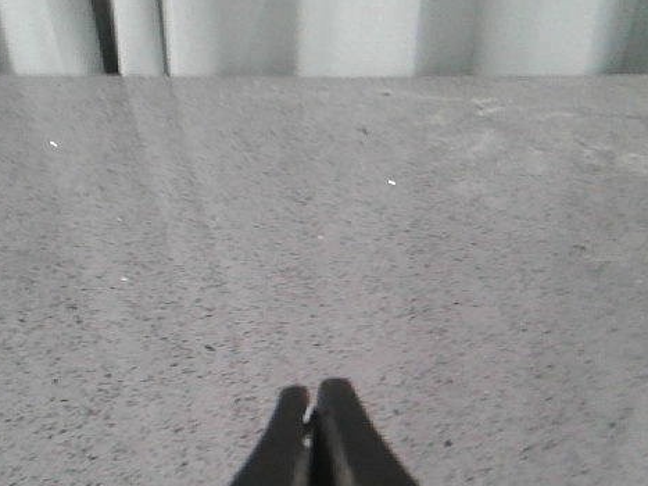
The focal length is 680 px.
**How much extra distance from the camera does the spot at pixel (4, 88) have compared with the spot at pixel (0, 474)?
(1) 33.1cm (2) 62.4cm**
(1) 33.1cm

**Please report the distance between the lens and the spot at pixel (512, 460).
(1) 18.2cm (2) 28.8cm (3) 7.3cm (4) 11.5cm**
(2) 28.8cm

**what depth is the spot at pixel (455, 43) at
(1) 63.2cm (2) 181.6cm (3) 107.1cm**
(1) 63.2cm

**Estimate the real-world distance between the spot at pixel (455, 43) and the spot at pixel (163, 299).
(1) 72.3cm (2) 39.3cm (3) 243.8cm (4) 132.7cm**
(2) 39.3cm

**Could you figure out which of the spot at pixel (546, 407) and the spot at pixel (163, 299) is farther away?
(1) the spot at pixel (546, 407) (2) the spot at pixel (163, 299)**
(2) the spot at pixel (163, 299)

**what depth is the spot at pixel (432, 476) at
(1) 60.8cm (2) 28.2cm**
(2) 28.2cm

